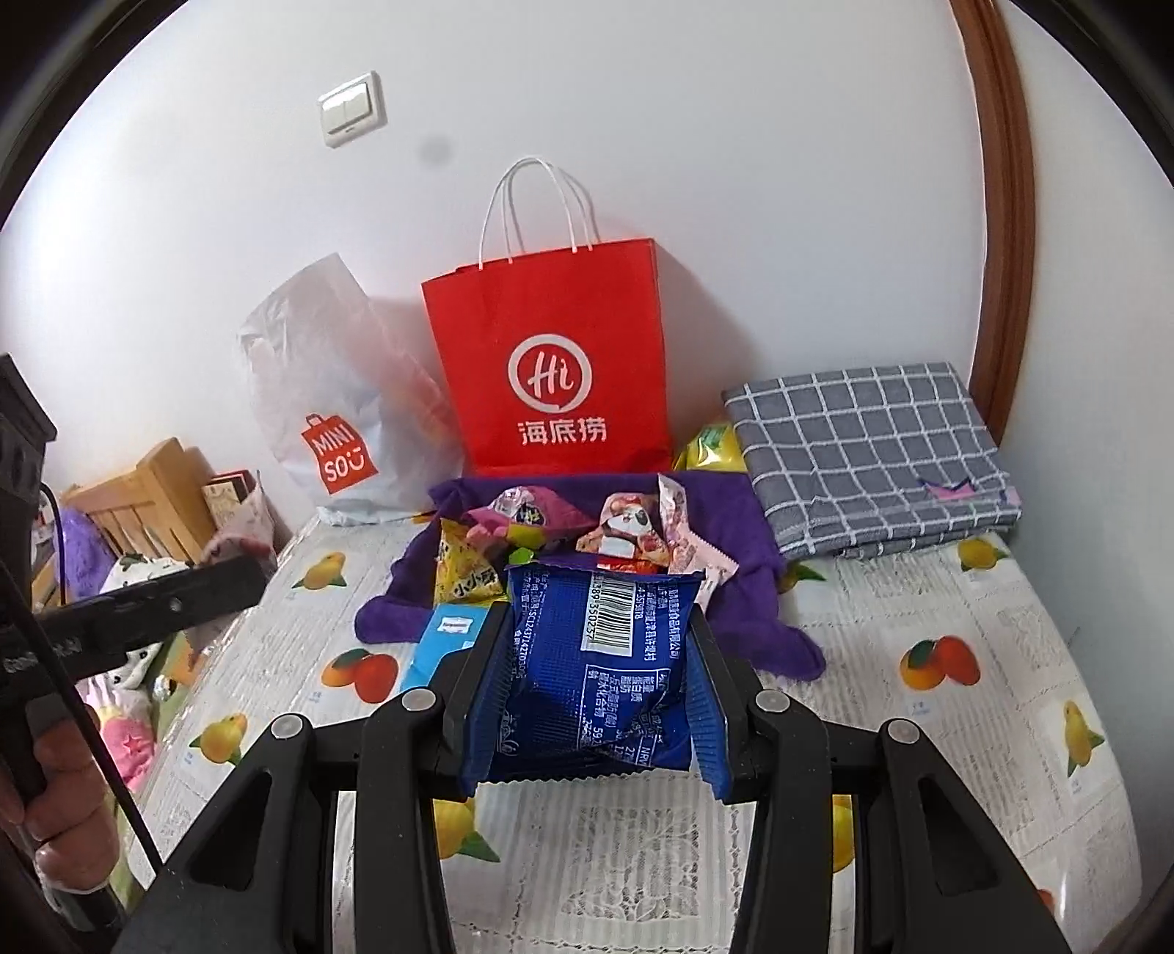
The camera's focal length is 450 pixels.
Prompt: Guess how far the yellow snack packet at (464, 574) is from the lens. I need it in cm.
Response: roughly 37.4 cm

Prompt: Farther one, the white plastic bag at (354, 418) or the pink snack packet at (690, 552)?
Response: the white plastic bag

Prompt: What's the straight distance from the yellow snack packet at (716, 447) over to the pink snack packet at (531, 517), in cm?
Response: roughly 21.9 cm

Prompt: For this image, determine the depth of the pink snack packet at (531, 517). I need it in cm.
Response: roughly 40.4 cm

